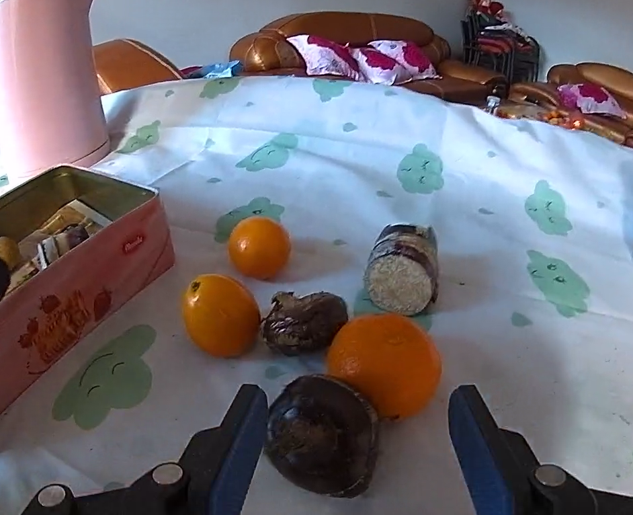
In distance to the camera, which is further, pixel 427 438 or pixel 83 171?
pixel 83 171

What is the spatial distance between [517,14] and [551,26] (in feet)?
1.296

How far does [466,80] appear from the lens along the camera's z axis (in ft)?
9.650

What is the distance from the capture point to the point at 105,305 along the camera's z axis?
0.209 m

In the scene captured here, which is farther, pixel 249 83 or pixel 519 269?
pixel 249 83

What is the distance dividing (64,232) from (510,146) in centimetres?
36.9

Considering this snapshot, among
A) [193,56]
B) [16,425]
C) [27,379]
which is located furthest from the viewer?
[193,56]

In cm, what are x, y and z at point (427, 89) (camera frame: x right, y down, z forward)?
(71.3, -113.2, 253.2)

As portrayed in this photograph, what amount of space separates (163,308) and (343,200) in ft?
0.533

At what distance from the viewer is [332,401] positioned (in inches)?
5.26

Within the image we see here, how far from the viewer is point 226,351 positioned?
0.182 meters

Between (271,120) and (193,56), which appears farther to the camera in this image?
(193,56)

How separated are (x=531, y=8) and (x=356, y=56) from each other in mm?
2389

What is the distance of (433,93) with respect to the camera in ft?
8.244

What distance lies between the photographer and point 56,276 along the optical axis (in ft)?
0.583

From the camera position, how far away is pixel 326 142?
1.288ft

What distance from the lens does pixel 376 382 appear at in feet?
0.484

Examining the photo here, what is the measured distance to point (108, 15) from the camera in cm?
190.6

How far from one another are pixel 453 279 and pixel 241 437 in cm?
18.1

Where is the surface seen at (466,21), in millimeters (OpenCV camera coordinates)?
(1416, -2372, 3420)

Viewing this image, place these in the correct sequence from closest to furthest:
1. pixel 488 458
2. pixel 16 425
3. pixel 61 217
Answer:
1. pixel 488 458
2. pixel 16 425
3. pixel 61 217

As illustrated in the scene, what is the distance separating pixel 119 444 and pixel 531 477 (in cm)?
15.5

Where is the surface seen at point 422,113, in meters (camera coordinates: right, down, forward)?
(0.101, -0.143, 0.381)
